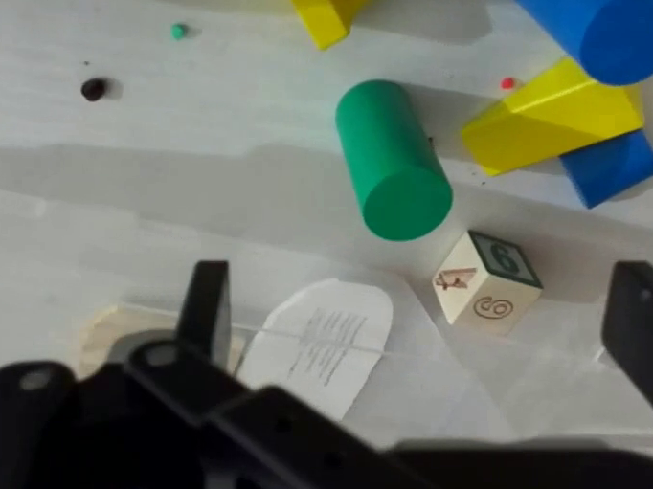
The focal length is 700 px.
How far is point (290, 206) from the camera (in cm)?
28.4
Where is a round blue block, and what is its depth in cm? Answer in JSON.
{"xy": [611, 14], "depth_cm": 18.6}
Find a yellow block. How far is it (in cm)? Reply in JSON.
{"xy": [565, 112], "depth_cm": 25.4}
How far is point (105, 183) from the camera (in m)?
0.270
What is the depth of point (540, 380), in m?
0.366
